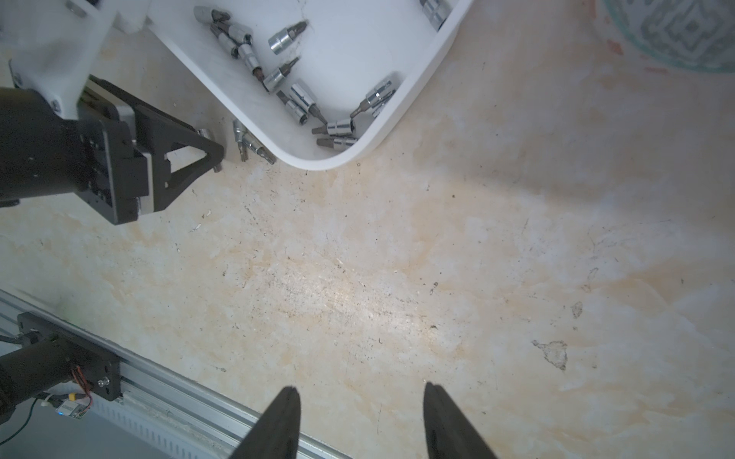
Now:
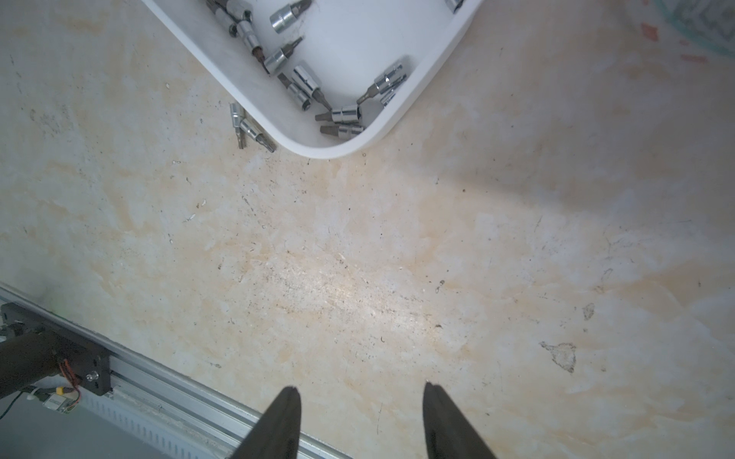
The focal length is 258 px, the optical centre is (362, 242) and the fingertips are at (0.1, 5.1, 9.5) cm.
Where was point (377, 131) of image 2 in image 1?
[368, 142]
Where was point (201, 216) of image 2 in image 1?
[206, 226]
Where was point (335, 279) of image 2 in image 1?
[334, 283]
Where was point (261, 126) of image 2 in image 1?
[260, 141]
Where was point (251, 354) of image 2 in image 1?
[254, 358]
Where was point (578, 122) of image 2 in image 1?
[558, 129]
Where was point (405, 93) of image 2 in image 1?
[393, 106]
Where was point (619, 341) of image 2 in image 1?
[608, 338]
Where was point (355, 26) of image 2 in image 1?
[347, 46]
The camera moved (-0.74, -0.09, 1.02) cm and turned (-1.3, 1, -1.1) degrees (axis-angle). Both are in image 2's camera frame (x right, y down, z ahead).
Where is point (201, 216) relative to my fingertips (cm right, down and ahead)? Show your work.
Match in image 1: (206, 226)
Lens distortion: small
With the camera's turn undone = (206, 226) rotated by (1.3, -1, 1.1) degrees = (200, 217)
Shift in x = 200 - 201 = -1 px, too small to triangulate
Depth ≈ 26.7 cm
Right of the camera ≈ -16.7 cm
Down from the camera ≈ -2.5 cm
From the fingertips = (right, down, depth) - fingertips = (-16.7, -2.5, 26.7) - (0.1, 5.1, 9.5) = (-16.8, -7.6, 17.2) cm
Between the fingers? no
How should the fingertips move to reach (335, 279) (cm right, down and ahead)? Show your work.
Match in image 1: (334, 283)
Lens distortion: small
With the camera's turn undone = (334, 283) rotated by (1.3, -1, 1.1) degrees = (329, 277)
Shift in x = 329 - 335 = -6 px, too small to triangulate
Depth ≈ 23.8 cm
Right of the camera ≈ -2.5 cm
Down from the camera ≈ 3.2 cm
From the fingertips = (right, down, depth) - fingertips = (-2.5, 3.2, 23.8) - (0.1, 5.1, 9.5) = (-2.6, -1.9, 14.3) cm
Between the fingers? no
